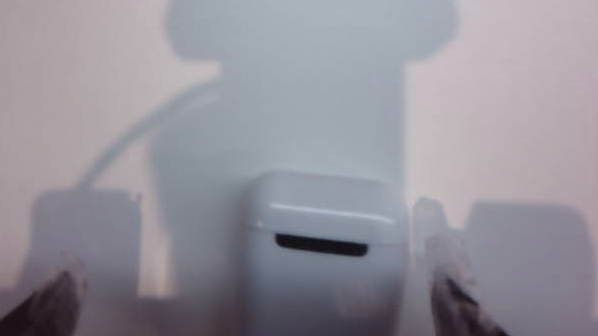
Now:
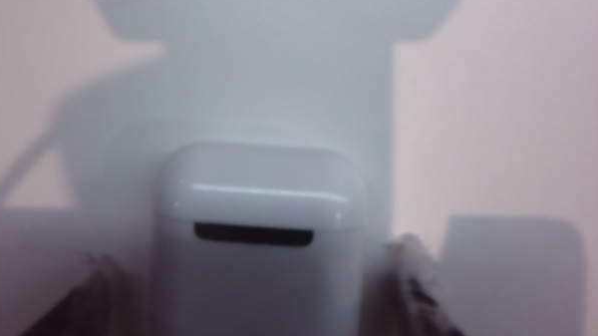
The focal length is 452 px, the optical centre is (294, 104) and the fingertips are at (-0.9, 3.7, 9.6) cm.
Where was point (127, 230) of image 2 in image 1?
[213, 243]
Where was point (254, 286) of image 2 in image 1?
[322, 286]
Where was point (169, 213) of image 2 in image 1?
[255, 226]
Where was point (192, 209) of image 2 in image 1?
[274, 224]
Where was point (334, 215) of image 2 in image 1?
[383, 232]
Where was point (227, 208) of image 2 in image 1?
[301, 224]
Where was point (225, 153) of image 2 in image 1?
[297, 180]
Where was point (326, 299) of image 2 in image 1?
[378, 299]
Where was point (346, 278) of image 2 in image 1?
[394, 282]
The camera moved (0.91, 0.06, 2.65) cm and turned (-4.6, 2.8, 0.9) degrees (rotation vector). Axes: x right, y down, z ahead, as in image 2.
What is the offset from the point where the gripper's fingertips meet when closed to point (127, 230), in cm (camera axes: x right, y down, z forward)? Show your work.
Match in image 1: (213, 243)
Lens distortion: small
Corrected for the turn = (213, 243) rotated by (4.6, -2.8, -0.9) degrees = (194, 207)
Disparity in x = 194 − 127 = 67 px
Pixels from centre = 194 − 294 = -100 px
Depth = (focal length × move right − pixels from centre × move ahead) / disparity = (452 × 0.91 − (-100) × 2.65) / 67 = (411.32 − (-265)) / 67 = 676.32 / 67 = 10.1 cm
Right of the camera = (x − centre x) × depth / focal length = (127 − 294) × 10.1 / 452 = -3.7 cm
Down from the camera = (y − centre y) × depth / focal length = (230 − 104) × 10.1 / 452 = 2.8 cm
From the fingertips = (right, down, depth) − fingertips = (-3.7, 2.8, 10.1) − (-0.9, 3.7, 9.6) = (-2.8, -0.9, 0.5) cm
Between the fingers? maybe
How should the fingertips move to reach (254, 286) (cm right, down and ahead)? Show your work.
Match in image 1: (322, 286)
Lens distortion: small
Corrected for the turn = (322, 286) rotated by (4.6, -2.8, -0.9) degrees = (302, 244)
Disparity in x = 302 − 254 = 48 px
Pixels from centre = 302 − 294 = 8 px
Depth = (focal length × move right − pixels from centre × move ahead) / disparity = (452 × 0.91 − 8 × 2.65) / 48 = (411.32 − 21.2) / 48 = 390.12 / 48 = 8.1 cm
Right of the camera = (x − centre x) × depth / focal length = (254 − 294) × 8.1 / 452 = -0.7 cm
Down from the camera = (y − centre y) × depth / focal length = (286 − 104) × 8.1 / 452 = 3.3 cm
From the fingertips = (right, down, depth) − fingertips = (-0.7, 3.3, 8.1) − (-0.9, 3.7, 9.6) = (0.2, -0.4, -1.5) cm
Between the fingers? maybe
